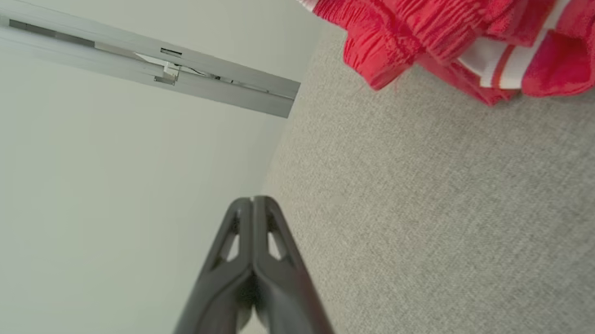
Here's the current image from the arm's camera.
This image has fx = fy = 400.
Query: Measure the surface at (545,182) to the surface at (392,259), straight line.
[A] 43 mm
[B] 71 mm
Result: [B] 71 mm
Query: How far away does the surface at (545,182) sit from the point where this was shot?
[A] 64 mm
[B] 14 mm
[C] 139 mm
[D] 29 mm
Result: [C] 139 mm
Query: Would the surface at (532,81) be more than 250 mm from the camera in this shot?
[A] Yes
[B] No
Result: [B] No
Query: What is the depth value of the surface at (540,328)?
[A] 72 mm
[B] 133 mm
[C] 39 mm
[D] 245 mm
Result: [B] 133 mm
Query: Tell me the distance between the camera and the surface at (516,146).
[A] 150 mm
[B] 72 mm
[C] 104 mm
[D] 216 mm
Result: [A] 150 mm
Query: Work out how far the surface at (582,138) is from the camera's viewpoint.
[A] 132 mm
[B] 229 mm
Result: [A] 132 mm
Query: Compare the surface at (392,259) with the surface at (569,70): which one is closer to the camera?
[A] the surface at (392,259)
[B] the surface at (569,70)
Result: [B] the surface at (569,70)
